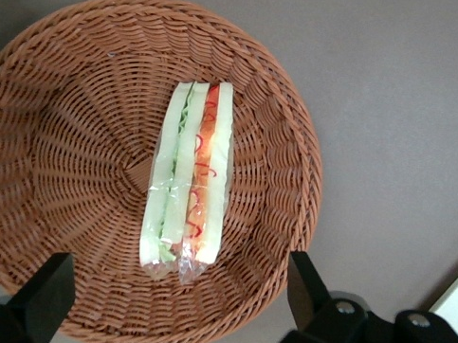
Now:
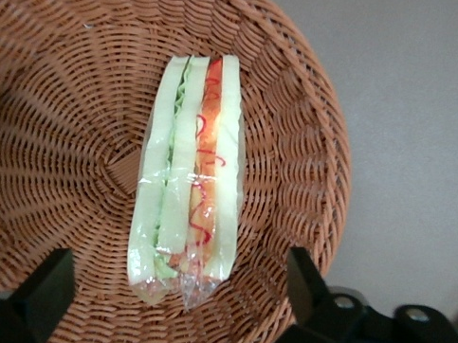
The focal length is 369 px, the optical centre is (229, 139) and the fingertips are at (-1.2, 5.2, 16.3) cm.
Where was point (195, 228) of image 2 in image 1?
[190, 225]
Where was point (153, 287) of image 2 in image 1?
[158, 267]
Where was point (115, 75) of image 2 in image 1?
[132, 96]
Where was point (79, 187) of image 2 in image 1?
[102, 186]
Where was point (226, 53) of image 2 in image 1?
[224, 78]
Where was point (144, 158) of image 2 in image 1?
[154, 169]
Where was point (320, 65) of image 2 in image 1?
[298, 95]
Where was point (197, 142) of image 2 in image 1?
[195, 157]
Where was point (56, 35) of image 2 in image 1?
[85, 62]
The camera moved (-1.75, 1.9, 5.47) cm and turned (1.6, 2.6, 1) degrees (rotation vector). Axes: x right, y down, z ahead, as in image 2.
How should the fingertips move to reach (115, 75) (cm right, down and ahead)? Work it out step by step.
Same point in image 1: (132, 96)
Lens distortion: small
Corrected for the turn = (132, 96) rotated by (-1.6, -2.6, -1) degrees = (114, 108)
Disparity in y = 108 - 75 = 33 px
Pixels from centre = 108 - 139 = -31 px
Depth = (focal length * move down - pixels from centre * move ahead) / disparity = (369 * 1.9 - (-31) * 5.47) / 33 = (701.1 - (-169.57)) / 33 = 870.67 / 33 = 26.4 cm
Right of the camera = (x - centre x) * depth / focal length = (115 - 229) * 26.4 / 369 = -8.2 cm
Down from the camera = (y - centre y) * depth / focal length = (75 - 139) * 26.4 / 369 = -4.6 cm
Offset = (right, down, depth) - fingertips = (-8.2, -4.6, 26.4) - (-1.2, 5.2, 16.3) = (-7.0, -9.8, 10.1) cm
Between the fingers? no
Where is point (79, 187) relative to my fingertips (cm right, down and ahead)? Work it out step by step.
Same point in image 1: (102, 186)
Lens distortion: small
Corrected for the turn = (102, 186) rotated by (-1.6, -2.6, -1) degrees = (83, 200)
Disparity in y = 200 - 187 = 13 px
Pixels from centre = 200 - 139 = 61 px
Depth = (focal length * move down - pixels from centre * move ahead) / disparity = (369 * 1.9 - 61 * 5.47) / 13 = (701.1 - 333.67) / 13 = 367.43 / 13 = 28.3 cm
Right of the camera = (x - centre x) * depth / focal length = (79 - 229) * 28.3 / 369 = -11.5 cm
Down from the camera = (y - centre y) * depth / focal length = (187 - 139) * 28.3 / 369 = 3.7 cm
Offset = (right, down, depth) - fingertips = (-11.5, 3.7, 28.3) - (-1.2, 5.2, 16.3) = (-10.3, -1.5, 12.0) cm
Between the fingers? no
